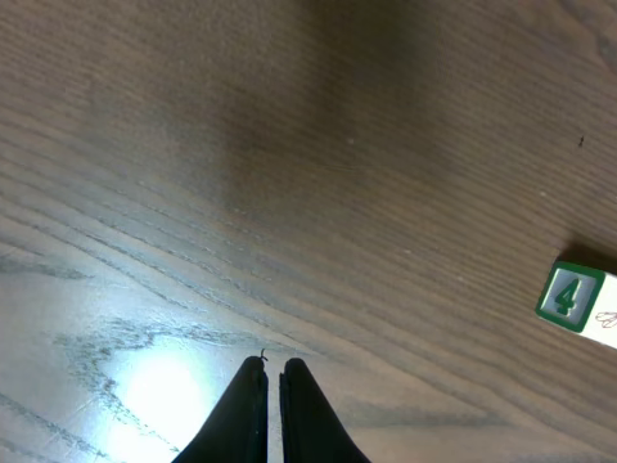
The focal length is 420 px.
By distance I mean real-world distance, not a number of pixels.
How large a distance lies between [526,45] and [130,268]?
207 mm

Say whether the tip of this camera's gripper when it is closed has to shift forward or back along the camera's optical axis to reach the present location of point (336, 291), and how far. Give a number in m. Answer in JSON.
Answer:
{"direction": "forward", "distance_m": 0.102}

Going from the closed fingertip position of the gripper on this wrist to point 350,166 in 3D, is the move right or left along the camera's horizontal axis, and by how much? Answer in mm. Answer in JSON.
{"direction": "right", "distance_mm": 27}

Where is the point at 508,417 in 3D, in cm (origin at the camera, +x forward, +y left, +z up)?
(22.5, -10.3, -9.7)

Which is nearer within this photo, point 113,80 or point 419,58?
point 113,80

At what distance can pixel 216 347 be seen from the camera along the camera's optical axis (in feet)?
0.615

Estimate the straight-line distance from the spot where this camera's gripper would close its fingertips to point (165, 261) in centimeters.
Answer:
10.1

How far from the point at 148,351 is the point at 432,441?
0.489 feet

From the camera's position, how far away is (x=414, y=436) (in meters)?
0.214

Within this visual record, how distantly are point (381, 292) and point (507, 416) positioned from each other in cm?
9.9

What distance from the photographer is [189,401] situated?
188 mm

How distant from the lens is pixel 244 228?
0.184 metres

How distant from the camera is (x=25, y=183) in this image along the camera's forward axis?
16.2 centimetres

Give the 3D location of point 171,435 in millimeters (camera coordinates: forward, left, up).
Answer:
(188, 64, -95)

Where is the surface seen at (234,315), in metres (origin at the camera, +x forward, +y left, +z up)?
(0.187, 0.034, -0.038)

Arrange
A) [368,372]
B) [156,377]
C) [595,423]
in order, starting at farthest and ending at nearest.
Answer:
[595,423] → [368,372] → [156,377]

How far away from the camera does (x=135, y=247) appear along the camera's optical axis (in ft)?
0.572

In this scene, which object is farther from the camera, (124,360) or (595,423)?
(595,423)

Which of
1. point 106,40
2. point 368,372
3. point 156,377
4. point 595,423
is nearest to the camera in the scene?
point 106,40

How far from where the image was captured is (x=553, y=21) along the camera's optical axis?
0.203 metres

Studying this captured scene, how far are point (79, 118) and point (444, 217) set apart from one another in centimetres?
16.8

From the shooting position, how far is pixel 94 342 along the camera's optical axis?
176mm

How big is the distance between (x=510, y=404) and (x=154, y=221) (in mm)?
201

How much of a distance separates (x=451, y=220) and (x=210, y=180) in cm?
11.5

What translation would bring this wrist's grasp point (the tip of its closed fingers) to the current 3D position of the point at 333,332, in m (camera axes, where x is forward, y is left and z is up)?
(0.104, -0.020, -0.014)

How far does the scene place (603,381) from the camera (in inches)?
9.20

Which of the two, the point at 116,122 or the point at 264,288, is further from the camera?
the point at 264,288
